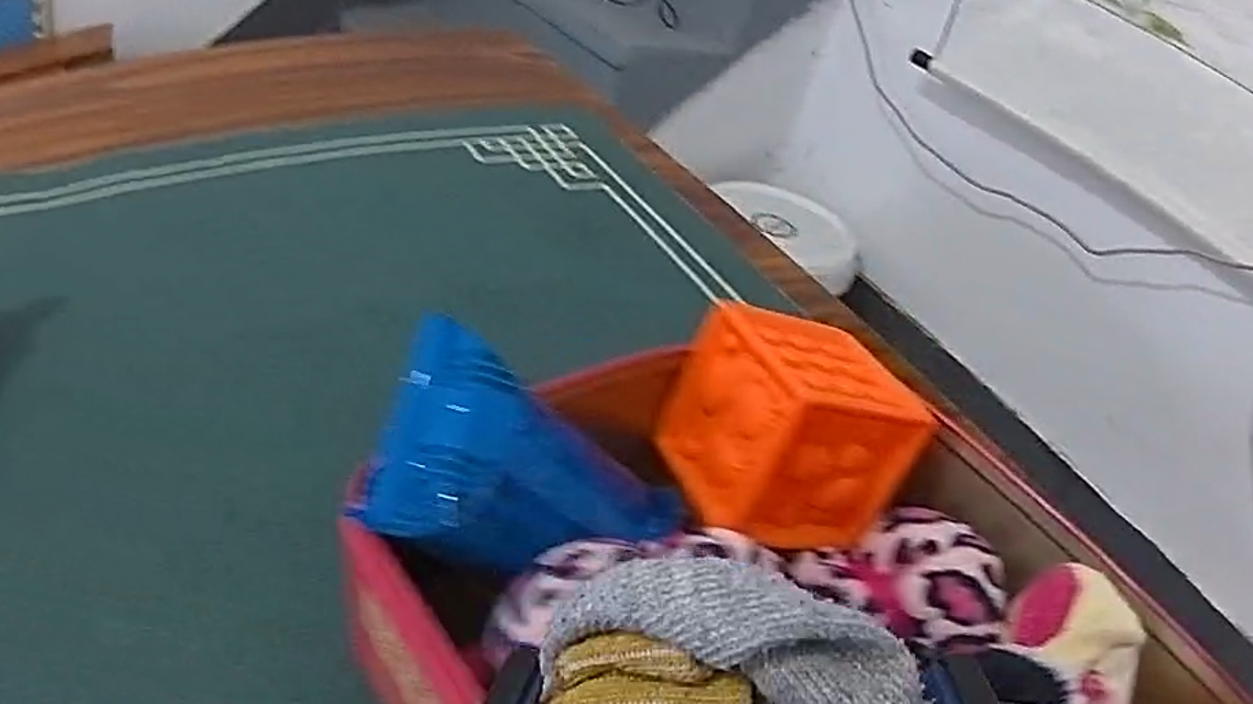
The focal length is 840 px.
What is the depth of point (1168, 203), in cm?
103.6
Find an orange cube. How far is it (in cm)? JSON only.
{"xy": [785, 430], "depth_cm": 22.4}
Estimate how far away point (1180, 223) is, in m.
1.033
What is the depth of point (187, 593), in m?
0.209
